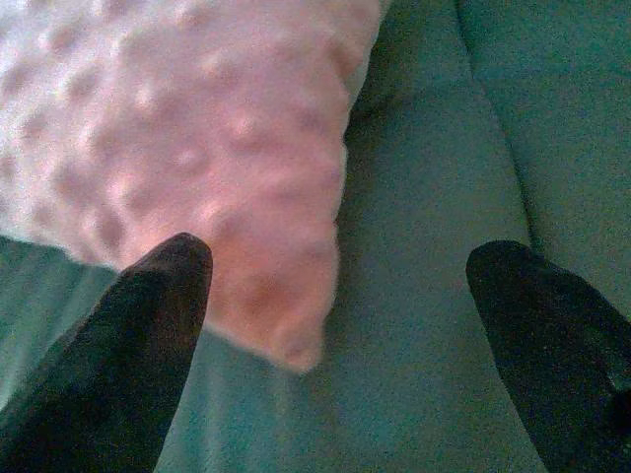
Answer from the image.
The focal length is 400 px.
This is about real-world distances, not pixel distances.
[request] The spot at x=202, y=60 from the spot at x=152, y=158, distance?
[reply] Around 3.3 centimeters.
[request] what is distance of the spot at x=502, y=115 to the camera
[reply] Somewhere near 19.7 centimeters.
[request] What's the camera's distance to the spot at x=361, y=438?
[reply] The spot at x=361, y=438 sits about 12.0 centimeters away.
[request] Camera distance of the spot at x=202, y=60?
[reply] 12.1 centimeters.
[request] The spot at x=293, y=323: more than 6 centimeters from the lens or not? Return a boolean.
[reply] True
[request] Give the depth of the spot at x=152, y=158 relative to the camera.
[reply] It's roughly 12.2 centimeters from the lens.
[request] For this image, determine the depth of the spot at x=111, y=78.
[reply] Close to 12.2 centimeters.
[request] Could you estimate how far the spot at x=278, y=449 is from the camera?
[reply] Looks like 12.2 centimeters.
